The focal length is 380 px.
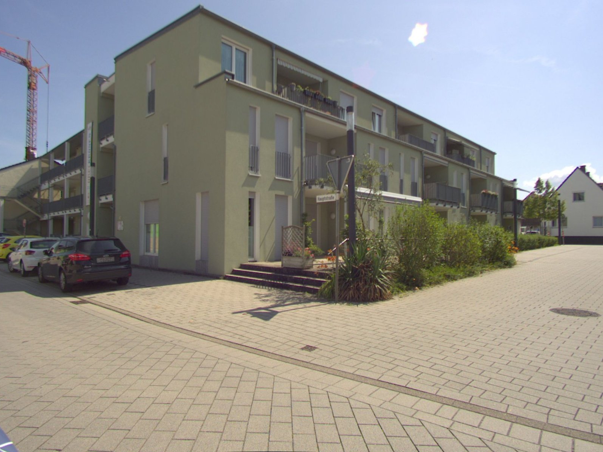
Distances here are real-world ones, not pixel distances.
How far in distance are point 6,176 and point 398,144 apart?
3865 cm

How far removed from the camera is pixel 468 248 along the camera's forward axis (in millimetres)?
13773

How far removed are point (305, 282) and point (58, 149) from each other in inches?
1315

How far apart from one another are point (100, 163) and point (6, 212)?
81.0 feet

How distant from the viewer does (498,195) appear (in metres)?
29.4

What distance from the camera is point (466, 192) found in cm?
2722

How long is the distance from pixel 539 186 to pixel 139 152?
119 ft

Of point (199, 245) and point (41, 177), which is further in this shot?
point (41, 177)

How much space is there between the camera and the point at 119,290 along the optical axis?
10.2 m

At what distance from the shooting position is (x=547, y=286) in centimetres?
1107

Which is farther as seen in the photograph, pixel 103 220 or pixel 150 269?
pixel 103 220

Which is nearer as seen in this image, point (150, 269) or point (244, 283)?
point (244, 283)

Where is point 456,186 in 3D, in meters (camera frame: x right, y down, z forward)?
(10.26, -2.59, 26.02)

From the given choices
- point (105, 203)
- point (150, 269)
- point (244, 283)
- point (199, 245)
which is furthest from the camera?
point (105, 203)

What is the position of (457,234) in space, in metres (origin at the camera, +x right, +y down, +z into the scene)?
(5.30, 0.29, 13.33)

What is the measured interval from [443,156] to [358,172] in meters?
21.7

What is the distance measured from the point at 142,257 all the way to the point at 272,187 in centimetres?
703

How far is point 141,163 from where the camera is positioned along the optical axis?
16.0 m

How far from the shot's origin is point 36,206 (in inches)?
1498

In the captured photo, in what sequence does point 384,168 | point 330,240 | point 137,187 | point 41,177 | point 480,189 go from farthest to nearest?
point 41,177
point 480,189
point 330,240
point 137,187
point 384,168

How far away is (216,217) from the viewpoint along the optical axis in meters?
12.1

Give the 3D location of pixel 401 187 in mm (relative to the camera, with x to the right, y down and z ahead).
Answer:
(5265, -2002, 20476)

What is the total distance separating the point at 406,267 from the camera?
35.3 feet
